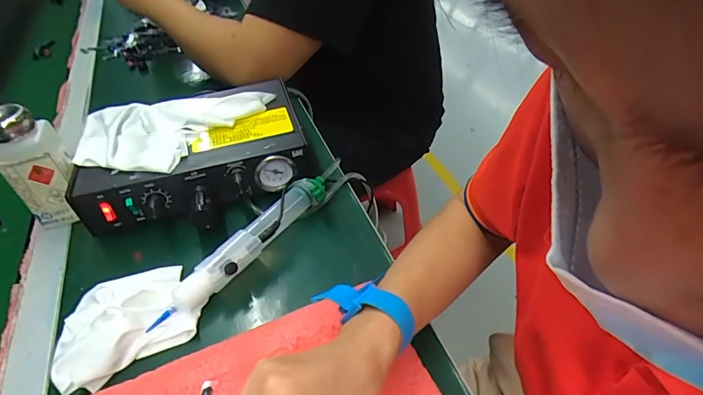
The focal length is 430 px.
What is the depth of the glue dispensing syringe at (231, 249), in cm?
40.3
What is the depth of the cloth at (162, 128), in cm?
47.0
